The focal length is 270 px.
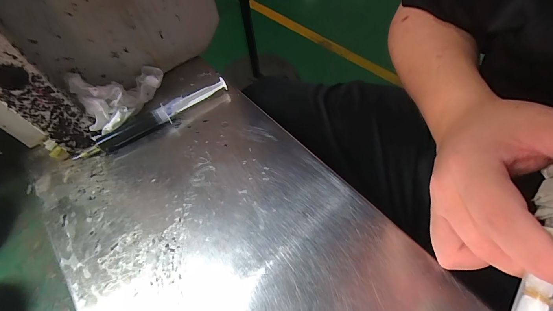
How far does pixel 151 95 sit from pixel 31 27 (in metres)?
0.12

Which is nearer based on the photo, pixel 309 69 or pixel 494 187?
pixel 494 187

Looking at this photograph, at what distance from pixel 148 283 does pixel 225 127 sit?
0.536ft

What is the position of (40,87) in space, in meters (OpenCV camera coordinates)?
(-0.209, -0.060, 0.241)

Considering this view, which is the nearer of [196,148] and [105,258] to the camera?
[105,258]

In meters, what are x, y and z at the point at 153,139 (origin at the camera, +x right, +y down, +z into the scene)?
(-0.137, -0.018, 0.303)

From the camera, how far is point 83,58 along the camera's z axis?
0.28 m

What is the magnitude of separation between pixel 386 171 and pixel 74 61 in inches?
15.22

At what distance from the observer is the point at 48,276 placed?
0.26 meters

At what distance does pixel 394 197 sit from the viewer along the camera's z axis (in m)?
0.37

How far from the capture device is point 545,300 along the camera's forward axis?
0.416ft

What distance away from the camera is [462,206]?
158mm

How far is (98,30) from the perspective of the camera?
27.7cm

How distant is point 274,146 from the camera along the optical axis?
0.28m

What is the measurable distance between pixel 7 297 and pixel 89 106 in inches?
7.60

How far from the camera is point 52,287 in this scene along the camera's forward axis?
253 millimetres

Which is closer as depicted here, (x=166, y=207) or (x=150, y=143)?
(x=166, y=207)

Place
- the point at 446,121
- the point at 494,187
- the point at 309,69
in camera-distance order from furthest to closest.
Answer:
1. the point at 309,69
2. the point at 446,121
3. the point at 494,187

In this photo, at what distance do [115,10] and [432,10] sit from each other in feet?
1.08

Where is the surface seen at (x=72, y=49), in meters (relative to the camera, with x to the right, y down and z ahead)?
(-0.205, -0.106, 0.272)

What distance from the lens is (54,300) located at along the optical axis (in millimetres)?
246

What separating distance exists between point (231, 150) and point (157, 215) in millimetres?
93

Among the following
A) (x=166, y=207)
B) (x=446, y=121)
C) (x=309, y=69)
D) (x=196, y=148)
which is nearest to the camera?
(x=446, y=121)
